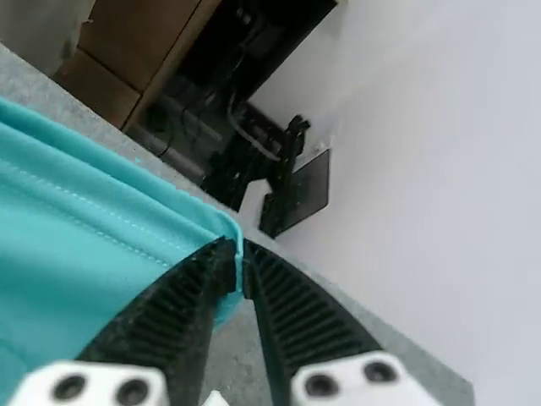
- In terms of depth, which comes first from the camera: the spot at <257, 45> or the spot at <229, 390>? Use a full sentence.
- Of the spot at <229, 390> and the spot at <257, 45>, the one nearer the lens is the spot at <229, 390>.
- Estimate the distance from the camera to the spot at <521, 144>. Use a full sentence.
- The camera sees the spot at <521, 144> at a depth of 0.661 metres.
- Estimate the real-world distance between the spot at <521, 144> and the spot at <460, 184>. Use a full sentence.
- The distance separating the spot at <521, 144> and the spot at <460, 184> is roughly 0.118 metres.
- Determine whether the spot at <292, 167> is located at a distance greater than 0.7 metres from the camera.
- Yes
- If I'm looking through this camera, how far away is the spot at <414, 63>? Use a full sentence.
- The photo places the spot at <414, 63> at a depth of 1.066 metres.
